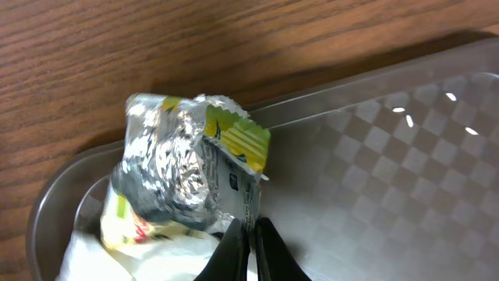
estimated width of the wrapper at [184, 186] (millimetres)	63
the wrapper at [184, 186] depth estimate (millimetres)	91
